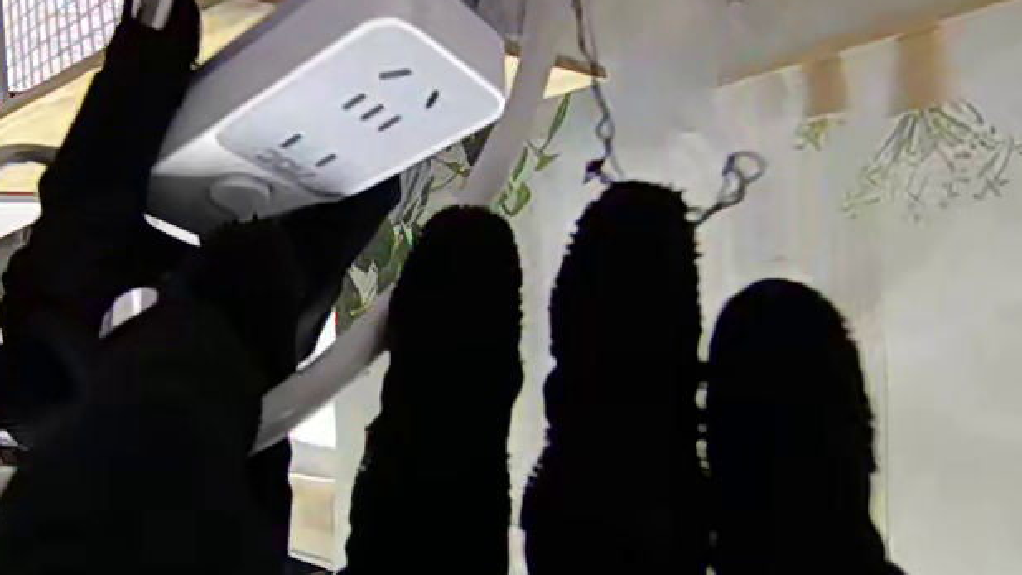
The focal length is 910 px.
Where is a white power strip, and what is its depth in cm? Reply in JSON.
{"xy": [356, 82], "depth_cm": 21.7}
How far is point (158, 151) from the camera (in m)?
0.244
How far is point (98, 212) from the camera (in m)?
0.240
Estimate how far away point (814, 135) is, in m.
0.594
